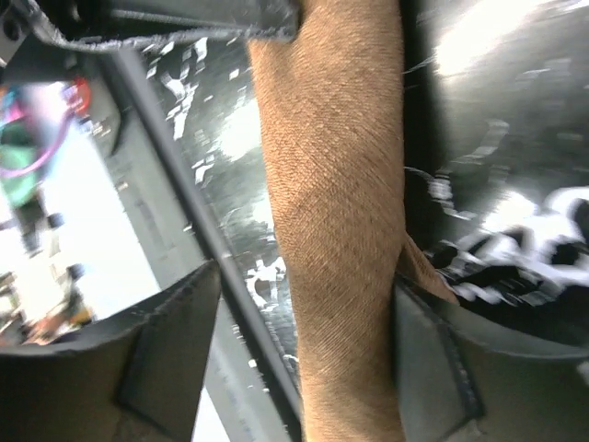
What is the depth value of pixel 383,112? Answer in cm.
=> 11
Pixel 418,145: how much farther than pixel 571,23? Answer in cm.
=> 4
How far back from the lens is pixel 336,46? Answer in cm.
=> 11
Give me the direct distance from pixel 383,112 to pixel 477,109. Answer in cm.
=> 3
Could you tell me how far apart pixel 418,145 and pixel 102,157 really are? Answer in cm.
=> 34
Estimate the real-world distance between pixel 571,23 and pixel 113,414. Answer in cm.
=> 14
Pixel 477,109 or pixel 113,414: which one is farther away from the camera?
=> pixel 477,109
